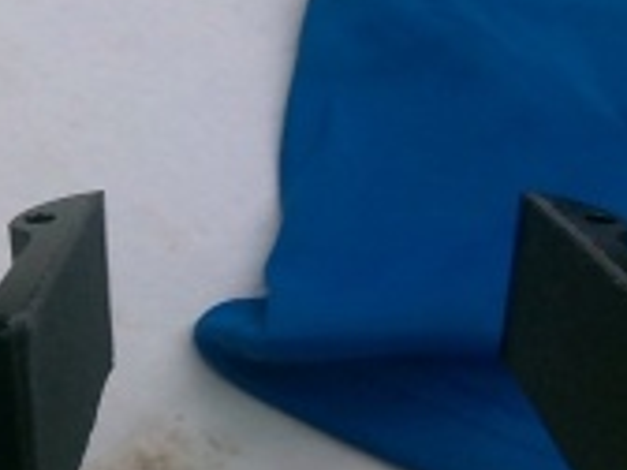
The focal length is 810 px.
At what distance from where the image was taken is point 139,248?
153mm

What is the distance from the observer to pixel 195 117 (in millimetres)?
177

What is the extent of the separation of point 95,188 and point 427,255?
6.7 cm

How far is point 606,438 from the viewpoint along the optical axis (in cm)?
8.7

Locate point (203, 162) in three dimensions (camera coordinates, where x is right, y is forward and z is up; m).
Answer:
(-0.023, 0.169, 0.015)

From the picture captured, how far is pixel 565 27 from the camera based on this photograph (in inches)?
8.53

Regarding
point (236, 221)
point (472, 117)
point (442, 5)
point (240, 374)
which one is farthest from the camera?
point (442, 5)

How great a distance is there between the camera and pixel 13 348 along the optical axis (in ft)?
0.23

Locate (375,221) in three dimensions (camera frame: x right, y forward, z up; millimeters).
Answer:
(12, 165, 3)

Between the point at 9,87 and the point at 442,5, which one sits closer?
the point at 9,87

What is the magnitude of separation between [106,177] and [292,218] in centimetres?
3.9

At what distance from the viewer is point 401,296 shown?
15.2 cm

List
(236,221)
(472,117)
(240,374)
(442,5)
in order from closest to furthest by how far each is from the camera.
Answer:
(240,374), (236,221), (472,117), (442,5)

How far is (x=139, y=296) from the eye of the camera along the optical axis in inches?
5.77

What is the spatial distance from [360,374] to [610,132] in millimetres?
92

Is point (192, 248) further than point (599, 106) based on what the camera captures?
No

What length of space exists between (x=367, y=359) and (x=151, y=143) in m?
0.07

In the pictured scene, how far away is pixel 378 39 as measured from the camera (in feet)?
0.65

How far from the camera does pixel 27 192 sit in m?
0.15

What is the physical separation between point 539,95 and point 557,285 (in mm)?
108

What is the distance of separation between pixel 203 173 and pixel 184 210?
11 millimetres

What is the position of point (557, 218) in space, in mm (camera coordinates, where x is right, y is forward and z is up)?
(29, 100, 2)

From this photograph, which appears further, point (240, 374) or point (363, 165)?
point (363, 165)
